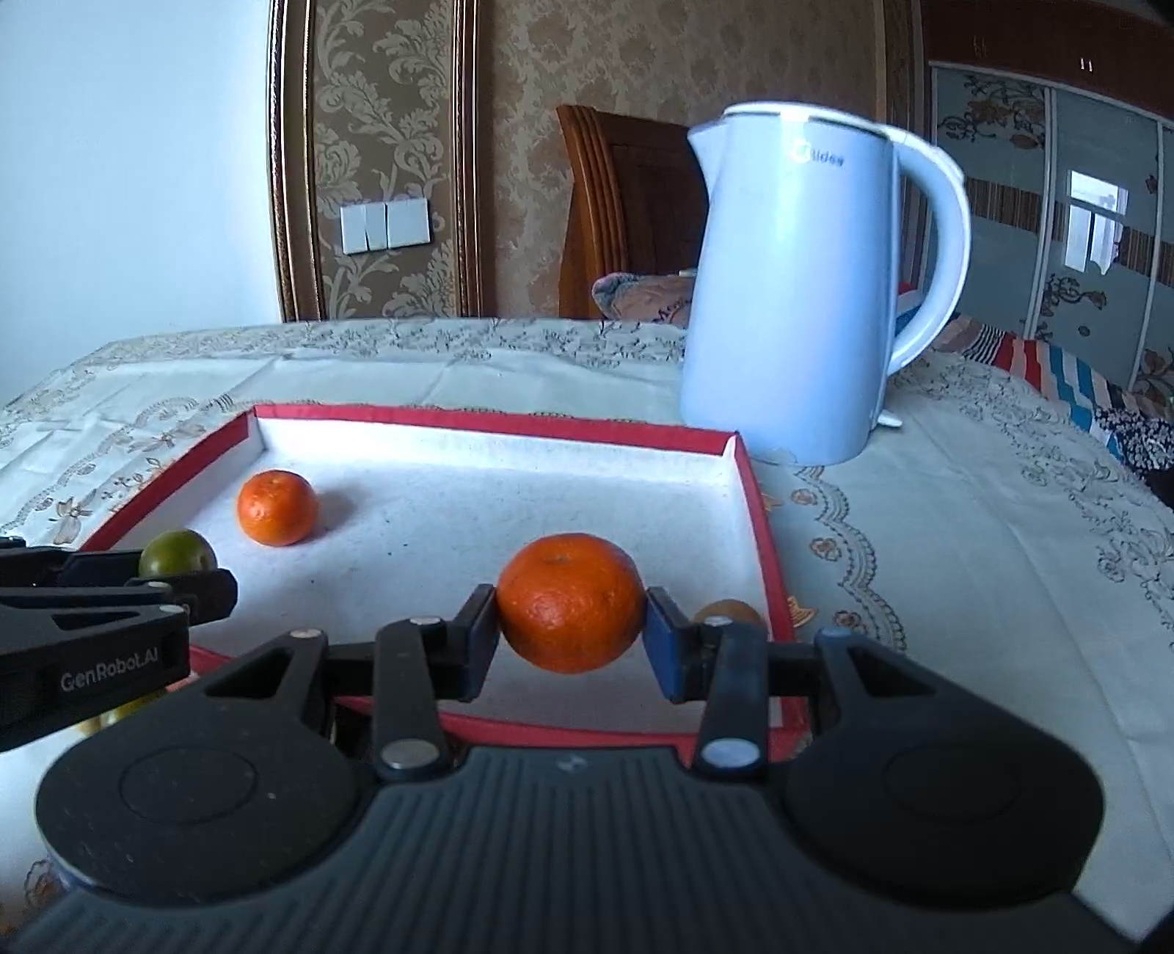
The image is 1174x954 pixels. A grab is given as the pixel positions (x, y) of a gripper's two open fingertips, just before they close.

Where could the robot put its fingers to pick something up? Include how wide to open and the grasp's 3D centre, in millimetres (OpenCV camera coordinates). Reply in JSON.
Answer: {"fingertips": [[232, 542], [334, 512]], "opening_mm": 59, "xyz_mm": [-149, 33, 256]}

